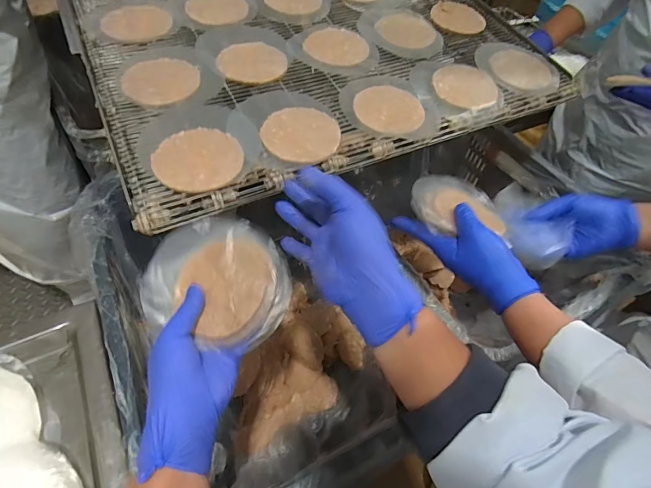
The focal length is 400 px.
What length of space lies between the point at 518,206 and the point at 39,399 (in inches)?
24.99

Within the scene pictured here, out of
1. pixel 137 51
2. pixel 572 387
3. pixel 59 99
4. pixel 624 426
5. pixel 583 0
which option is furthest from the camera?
pixel 583 0

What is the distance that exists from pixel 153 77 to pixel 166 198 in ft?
0.59

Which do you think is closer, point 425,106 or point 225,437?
point 425,106

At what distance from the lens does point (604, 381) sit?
1.026 feet

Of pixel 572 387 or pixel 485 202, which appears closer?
pixel 572 387

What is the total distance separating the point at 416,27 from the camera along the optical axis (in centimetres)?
57.2

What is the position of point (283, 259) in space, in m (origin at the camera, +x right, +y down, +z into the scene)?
(-0.042, 0.014, 0.396)

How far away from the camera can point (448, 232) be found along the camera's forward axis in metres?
0.43

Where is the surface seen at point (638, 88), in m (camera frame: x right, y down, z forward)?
(0.413, -0.207, 0.520)

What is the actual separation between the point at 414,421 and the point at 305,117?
0.33 meters

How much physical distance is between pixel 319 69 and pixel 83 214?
39.0 cm

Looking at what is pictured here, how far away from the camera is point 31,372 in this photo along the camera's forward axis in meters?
0.47

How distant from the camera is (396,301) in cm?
29.2

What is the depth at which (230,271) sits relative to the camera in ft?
1.23

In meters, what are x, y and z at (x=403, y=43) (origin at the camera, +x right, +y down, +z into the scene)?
(0.111, -0.288, 0.560)

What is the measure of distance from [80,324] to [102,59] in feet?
1.08

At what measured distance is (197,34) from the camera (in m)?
0.53

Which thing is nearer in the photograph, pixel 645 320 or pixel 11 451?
pixel 11 451

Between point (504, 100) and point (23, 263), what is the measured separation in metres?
0.99

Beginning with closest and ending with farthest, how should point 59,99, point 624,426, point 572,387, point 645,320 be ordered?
point 624,426, point 572,387, point 645,320, point 59,99

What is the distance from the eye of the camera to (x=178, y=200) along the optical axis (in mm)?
389

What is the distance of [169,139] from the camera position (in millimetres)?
411
